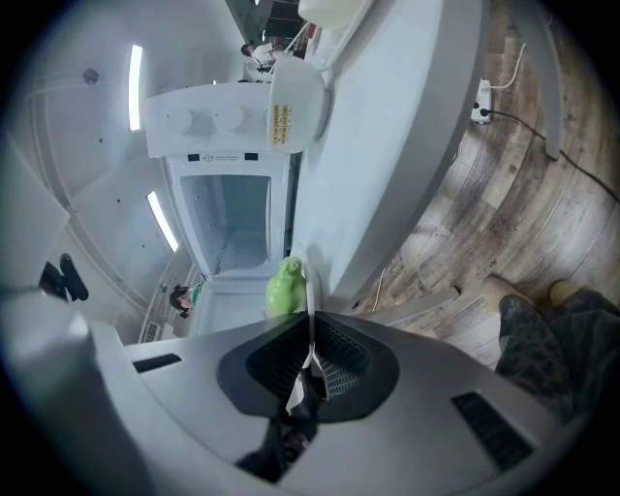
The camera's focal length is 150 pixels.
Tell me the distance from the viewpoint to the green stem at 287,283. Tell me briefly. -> It's about 10.9 cm away.
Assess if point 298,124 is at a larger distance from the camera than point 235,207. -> no
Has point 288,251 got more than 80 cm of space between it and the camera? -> no
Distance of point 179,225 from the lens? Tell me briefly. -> Its depth is about 24.8 cm.
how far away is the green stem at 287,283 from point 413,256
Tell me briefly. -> Best guess: 93.1 cm.
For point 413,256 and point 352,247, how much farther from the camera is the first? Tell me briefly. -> The gap is 71.7 cm.
